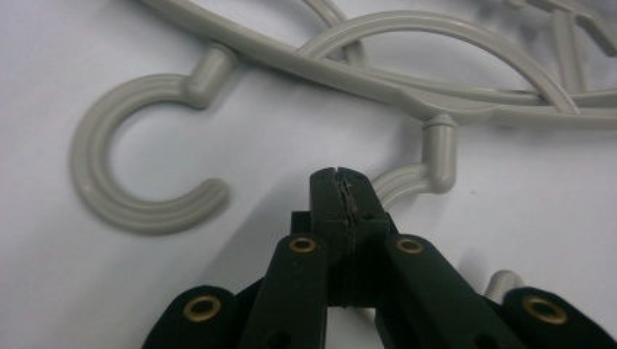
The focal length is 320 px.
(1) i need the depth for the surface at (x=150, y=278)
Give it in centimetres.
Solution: It's 11.1 centimetres away.
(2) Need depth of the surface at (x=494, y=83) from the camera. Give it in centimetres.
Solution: Depth: 16.2 centimetres.
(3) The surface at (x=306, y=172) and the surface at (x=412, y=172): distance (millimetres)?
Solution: I'd say 42 millimetres.
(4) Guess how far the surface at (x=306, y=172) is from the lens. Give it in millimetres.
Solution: I'd say 132 millimetres.
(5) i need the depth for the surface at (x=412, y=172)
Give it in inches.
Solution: That's 4.7 inches.
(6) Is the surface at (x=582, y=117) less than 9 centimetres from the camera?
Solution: No
